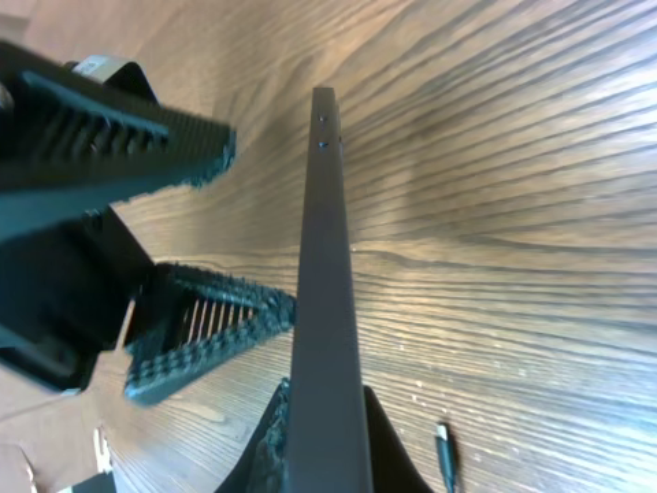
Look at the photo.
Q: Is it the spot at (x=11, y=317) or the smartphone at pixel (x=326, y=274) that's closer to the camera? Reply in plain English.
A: Of the spot at (x=11, y=317) and the smartphone at pixel (x=326, y=274), the lower depth value goes to the smartphone at pixel (x=326, y=274).
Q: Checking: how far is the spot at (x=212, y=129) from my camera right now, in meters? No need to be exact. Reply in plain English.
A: From the lens, the spot at (x=212, y=129) is about 0.12 meters away.
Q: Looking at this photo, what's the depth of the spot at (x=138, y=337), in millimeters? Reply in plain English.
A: The z-distance from the camera to the spot at (x=138, y=337) is 201 millimeters.
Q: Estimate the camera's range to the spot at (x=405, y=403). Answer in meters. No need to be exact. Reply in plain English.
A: Seen from the camera, the spot at (x=405, y=403) lies at a depth of 0.27 meters.
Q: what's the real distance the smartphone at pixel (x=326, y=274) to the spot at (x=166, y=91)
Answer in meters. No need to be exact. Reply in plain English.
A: A straight line from the smartphone at pixel (x=326, y=274) to the spot at (x=166, y=91) would be 0.39 meters long.
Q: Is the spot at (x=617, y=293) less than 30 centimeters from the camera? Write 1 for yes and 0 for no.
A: 1
